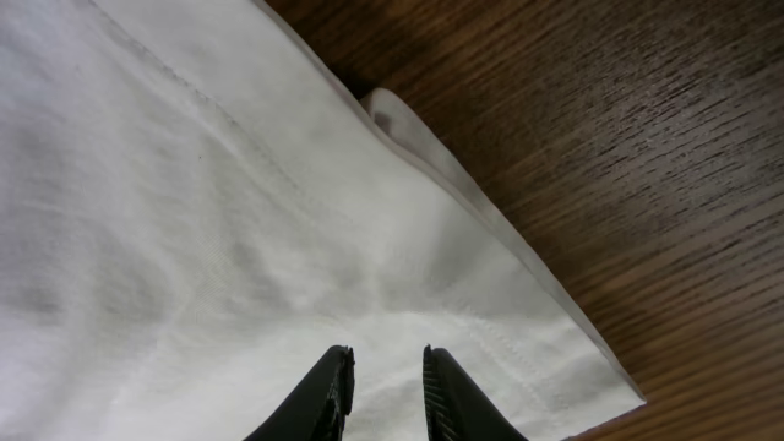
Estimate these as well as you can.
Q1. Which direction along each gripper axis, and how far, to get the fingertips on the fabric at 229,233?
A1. Left 42 mm, then up 24 mm, then forward 22 mm.

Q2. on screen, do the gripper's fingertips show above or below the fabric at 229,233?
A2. Below.

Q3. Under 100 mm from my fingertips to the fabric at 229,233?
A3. Yes.

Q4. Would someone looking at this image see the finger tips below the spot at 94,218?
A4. Yes.

